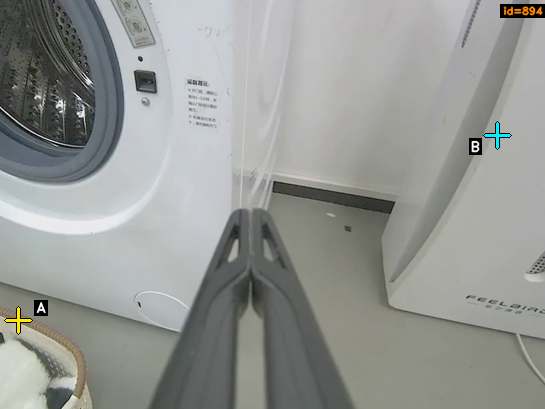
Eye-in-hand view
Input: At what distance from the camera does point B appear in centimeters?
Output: about 44.2 centimeters
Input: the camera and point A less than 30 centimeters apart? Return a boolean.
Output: false
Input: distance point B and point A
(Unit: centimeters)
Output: about 71.4 centimeters
